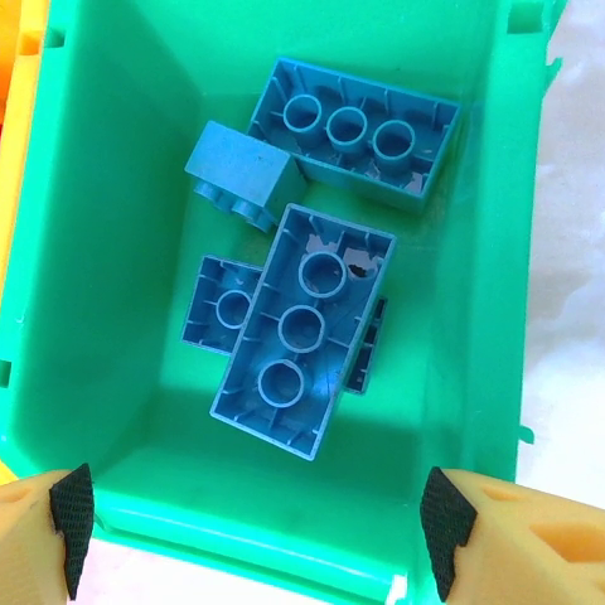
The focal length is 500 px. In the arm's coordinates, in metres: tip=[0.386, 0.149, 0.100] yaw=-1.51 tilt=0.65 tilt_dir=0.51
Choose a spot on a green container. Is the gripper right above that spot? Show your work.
Green container: pixel (39, 252)
Going straight down, the gripper lands at: (306, 456)
Gap right in the picture: about -0.063 m
Gap up in the picture: about 0.054 m
Picture right, in the arm's axes = (cos(yaw), sin(yaw)) = (cos(-1.51), sin(-1.51)) = (0.061, -0.998)
Picture up, in the arm's axes = (-sin(yaw), cos(yaw)) = (0.998, 0.061)
Move = gap right * picture right + gap up * picture up = -0.063 * (0.061, -0.998) + 0.054 * (0.998, 0.061) = (0.050, 0.066) m
Target = tip + move = (0.386, 0.149) + (0.050, 0.066) = (0.436, 0.215) m
Length of the move = sqrt(0.050^2 + 0.066^2) = 0.083 m
Lined up (within 0.02 m)? 0.083 >= 0.02, so no
